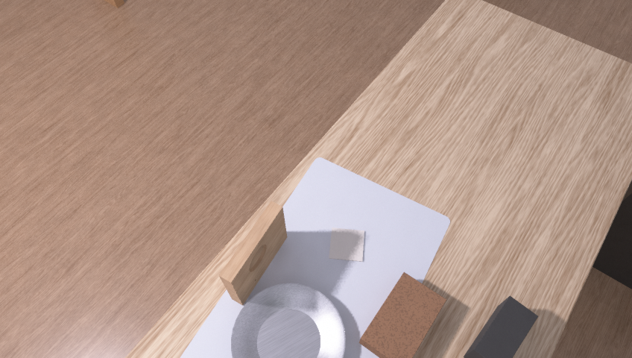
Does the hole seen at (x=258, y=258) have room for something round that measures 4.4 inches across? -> no
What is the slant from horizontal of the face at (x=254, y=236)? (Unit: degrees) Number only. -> 0
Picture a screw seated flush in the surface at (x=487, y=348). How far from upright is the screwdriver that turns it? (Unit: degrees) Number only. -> 0
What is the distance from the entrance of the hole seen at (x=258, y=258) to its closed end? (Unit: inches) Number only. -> 0.3
